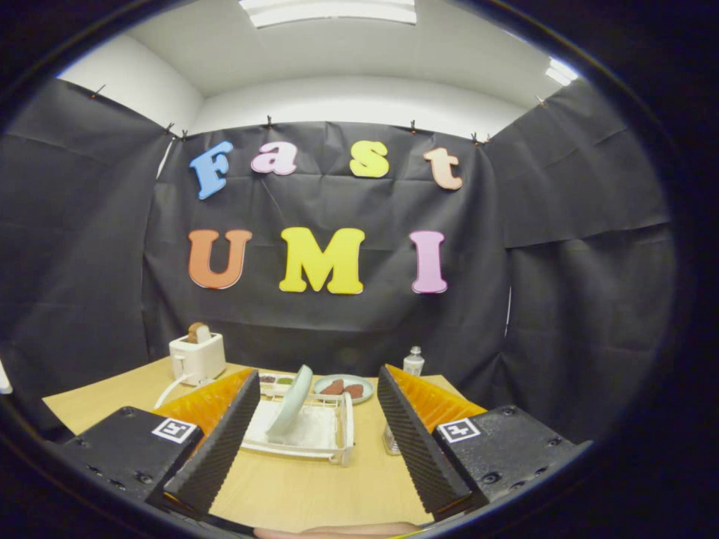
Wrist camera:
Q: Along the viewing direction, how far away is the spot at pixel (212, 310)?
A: 35.3 in
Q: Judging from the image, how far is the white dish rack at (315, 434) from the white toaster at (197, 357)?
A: 16.7 in
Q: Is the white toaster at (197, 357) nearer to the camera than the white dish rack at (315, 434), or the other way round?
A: the white dish rack
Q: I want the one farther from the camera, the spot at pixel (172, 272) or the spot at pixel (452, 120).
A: the spot at pixel (452, 120)
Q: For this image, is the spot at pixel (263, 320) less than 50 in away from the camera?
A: yes
